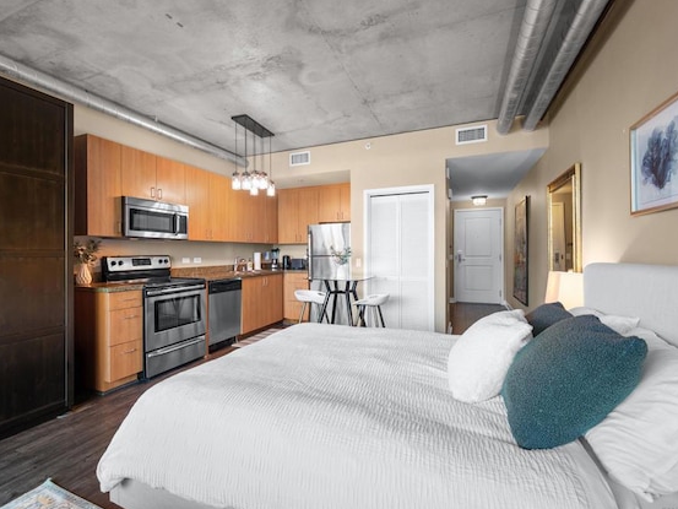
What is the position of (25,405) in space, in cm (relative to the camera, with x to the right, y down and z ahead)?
(-216, 104, 221)

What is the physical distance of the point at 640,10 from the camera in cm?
176

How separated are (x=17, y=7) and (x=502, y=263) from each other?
25.7ft

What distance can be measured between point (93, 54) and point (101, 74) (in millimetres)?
312

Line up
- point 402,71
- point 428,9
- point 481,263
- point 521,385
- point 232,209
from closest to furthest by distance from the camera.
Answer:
point 521,385 → point 428,9 → point 402,71 → point 232,209 → point 481,263

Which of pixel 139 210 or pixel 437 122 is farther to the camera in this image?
pixel 437 122

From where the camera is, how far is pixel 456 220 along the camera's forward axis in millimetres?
7714

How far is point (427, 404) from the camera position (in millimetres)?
1234

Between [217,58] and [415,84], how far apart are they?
5.64ft

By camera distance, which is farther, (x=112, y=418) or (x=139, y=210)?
(x=139, y=210)

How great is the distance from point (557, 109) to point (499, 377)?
127 inches

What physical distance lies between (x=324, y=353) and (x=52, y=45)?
2.91 m

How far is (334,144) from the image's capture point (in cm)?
467

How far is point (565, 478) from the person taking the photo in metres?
0.84

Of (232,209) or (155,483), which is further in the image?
(232,209)

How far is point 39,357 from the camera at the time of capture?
230cm

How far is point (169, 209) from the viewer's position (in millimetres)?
3655

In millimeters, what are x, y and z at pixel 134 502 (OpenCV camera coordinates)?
(-838, 1013, 1327)

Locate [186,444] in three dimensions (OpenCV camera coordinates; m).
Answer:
(-0.55, 0.68, 1.17)

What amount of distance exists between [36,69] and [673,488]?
426cm

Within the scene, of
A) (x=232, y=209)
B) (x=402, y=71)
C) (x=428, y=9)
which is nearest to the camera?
(x=428, y=9)

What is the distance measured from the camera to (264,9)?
2053mm

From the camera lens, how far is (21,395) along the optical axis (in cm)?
220
